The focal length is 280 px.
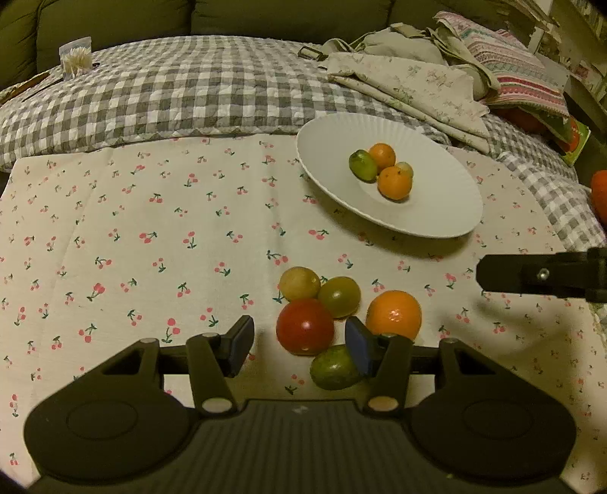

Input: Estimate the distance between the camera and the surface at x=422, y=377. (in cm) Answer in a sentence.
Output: The camera is 17.6 cm from the surface at x=422, y=377.
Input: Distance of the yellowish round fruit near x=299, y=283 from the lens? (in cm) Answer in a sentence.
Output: The yellowish round fruit near x=299, y=283 sits about 19.3 cm away.
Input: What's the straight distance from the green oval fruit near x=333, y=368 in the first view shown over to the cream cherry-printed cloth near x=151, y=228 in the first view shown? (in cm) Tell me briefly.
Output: Approximately 18.9 cm.
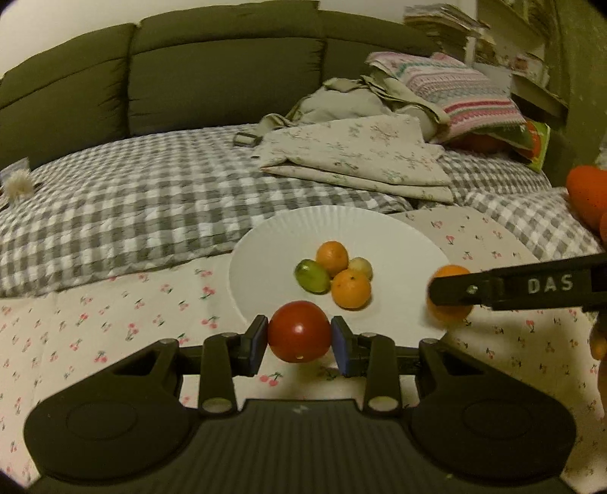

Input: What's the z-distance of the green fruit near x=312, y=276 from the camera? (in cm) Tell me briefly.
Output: Depth: 26.2 cm.
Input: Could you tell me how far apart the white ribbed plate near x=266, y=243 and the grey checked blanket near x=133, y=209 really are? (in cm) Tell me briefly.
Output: Just about 17.3 cm.
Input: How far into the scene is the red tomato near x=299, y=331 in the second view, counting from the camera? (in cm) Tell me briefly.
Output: Estimated at 13.6 cm.
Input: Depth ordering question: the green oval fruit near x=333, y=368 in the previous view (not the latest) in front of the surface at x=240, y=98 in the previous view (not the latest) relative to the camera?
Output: Yes.
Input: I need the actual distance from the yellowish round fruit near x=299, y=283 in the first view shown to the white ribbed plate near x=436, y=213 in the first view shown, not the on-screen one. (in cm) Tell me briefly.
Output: Around 17.5 cm, point to point.
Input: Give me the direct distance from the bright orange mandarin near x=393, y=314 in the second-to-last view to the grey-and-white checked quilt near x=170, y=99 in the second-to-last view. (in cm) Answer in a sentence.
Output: They're about 34.6 cm apart.
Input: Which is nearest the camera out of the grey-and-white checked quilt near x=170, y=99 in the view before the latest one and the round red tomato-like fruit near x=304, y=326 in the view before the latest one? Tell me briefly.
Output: The round red tomato-like fruit.
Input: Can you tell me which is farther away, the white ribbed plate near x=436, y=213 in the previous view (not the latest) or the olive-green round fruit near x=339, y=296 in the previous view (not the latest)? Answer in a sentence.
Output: I'd go with the white ribbed plate.
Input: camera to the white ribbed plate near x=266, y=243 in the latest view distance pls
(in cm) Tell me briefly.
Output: Looks like 28.8 cm.
